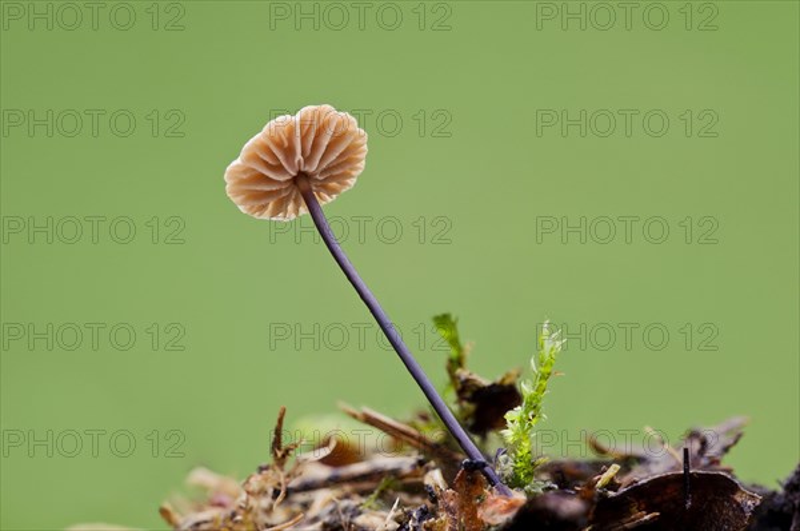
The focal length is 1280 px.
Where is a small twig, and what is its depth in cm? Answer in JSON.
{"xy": [358, 474], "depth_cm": 12.7}
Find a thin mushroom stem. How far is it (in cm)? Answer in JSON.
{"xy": [394, 336], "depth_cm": 10.2}
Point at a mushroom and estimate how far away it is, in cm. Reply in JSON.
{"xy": [303, 188], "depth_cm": 11.0}
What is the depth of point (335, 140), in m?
0.110
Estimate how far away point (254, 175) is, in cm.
11.1
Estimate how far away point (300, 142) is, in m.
0.107
